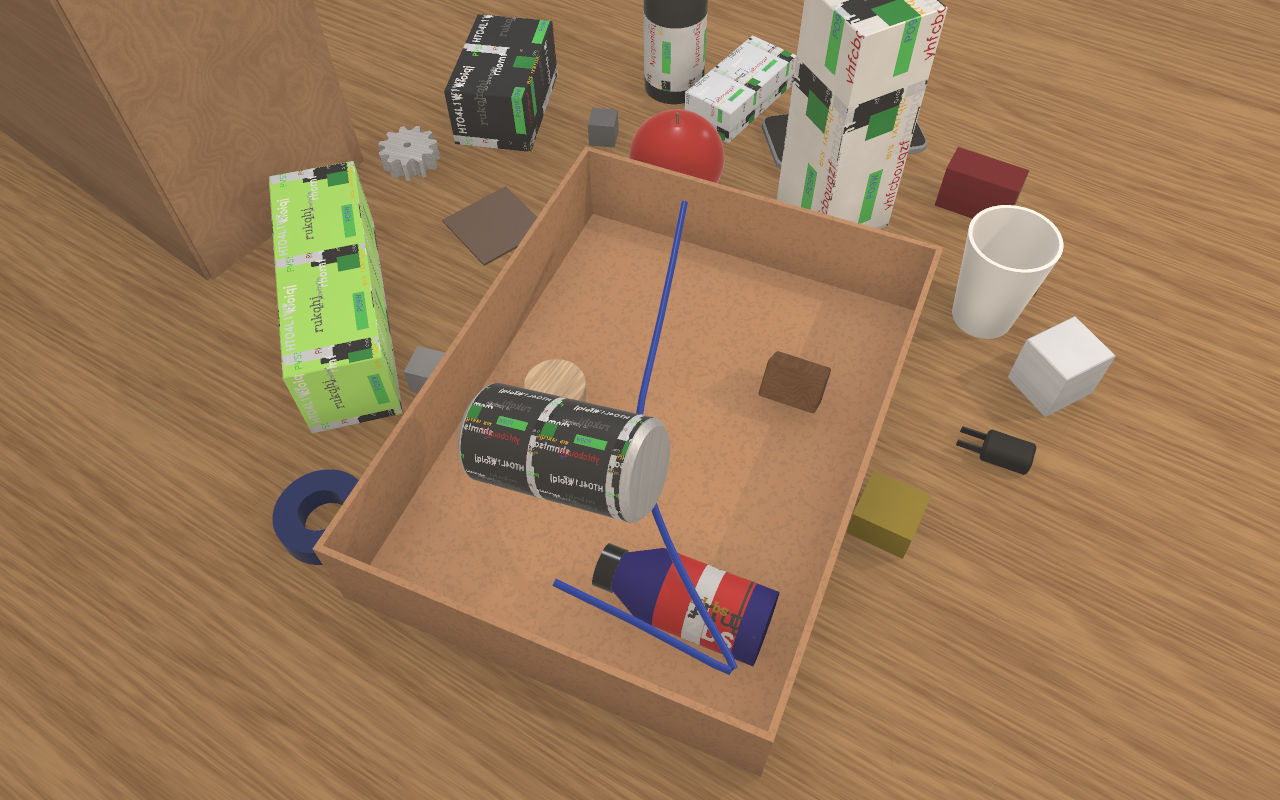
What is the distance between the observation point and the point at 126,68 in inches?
26.57

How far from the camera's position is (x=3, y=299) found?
823mm

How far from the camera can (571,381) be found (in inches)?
28.57

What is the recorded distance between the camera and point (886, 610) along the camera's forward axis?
2.151ft

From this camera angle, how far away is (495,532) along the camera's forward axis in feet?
2.261

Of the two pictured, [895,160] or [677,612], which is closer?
[677,612]

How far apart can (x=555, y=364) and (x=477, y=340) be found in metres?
0.061

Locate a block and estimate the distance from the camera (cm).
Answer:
(979,183), 83.1 cm

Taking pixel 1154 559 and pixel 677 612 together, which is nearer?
pixel 677 612

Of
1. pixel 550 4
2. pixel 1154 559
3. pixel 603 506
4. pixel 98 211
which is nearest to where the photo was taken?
pixel 603 506

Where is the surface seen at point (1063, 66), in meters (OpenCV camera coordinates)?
(0.426, -0.335, 0.982)

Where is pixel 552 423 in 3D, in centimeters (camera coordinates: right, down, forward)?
(-5.3, 1.4, 59.4)

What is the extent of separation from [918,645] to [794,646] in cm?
8.2

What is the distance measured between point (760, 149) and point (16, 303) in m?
0.663

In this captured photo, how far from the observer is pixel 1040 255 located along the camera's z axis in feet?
2.456

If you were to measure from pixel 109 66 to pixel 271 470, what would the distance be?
0.299 m

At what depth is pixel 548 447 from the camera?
1.932 feet

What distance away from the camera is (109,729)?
61.7 cm
